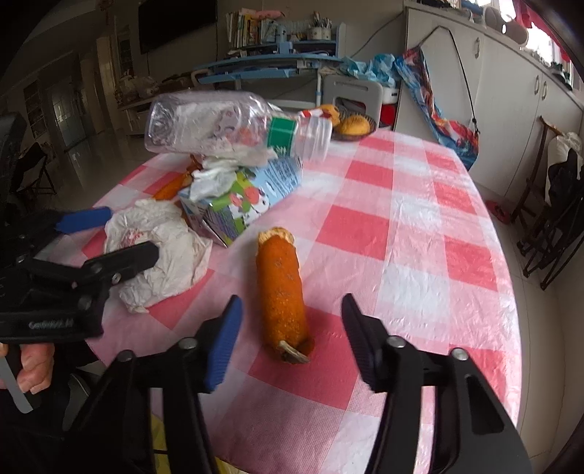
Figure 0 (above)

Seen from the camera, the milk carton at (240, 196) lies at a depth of 17.0 centimeters.
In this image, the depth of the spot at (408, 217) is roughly 20.1 centimeters.
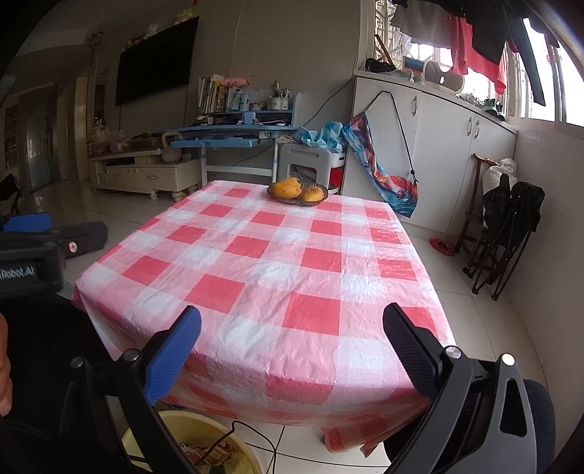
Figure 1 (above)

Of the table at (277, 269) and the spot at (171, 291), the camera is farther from the table at (277, 269).
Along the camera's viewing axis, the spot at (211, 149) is 159.8 centimeters out.
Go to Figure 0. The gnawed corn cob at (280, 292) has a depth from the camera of 12.7 centimeters.
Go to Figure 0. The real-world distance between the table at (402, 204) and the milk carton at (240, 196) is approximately 16.4 centimeters.
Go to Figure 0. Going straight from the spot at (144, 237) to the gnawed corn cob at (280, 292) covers 10.3 centimeters.
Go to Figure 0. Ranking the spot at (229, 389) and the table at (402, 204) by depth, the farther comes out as the table at (402, 204).
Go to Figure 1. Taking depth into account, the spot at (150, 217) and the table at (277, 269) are 144.8 centimeters apart.
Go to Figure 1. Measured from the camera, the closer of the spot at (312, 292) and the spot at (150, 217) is the spot at (312, 292).
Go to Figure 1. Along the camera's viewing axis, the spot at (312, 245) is 35.6 centimeters out.
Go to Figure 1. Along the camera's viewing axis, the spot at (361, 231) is 41.2 centimeters out.
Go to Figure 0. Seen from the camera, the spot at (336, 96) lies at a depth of 100.5 centimeters.
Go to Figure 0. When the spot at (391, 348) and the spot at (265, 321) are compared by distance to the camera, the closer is the spot at (391, 348).
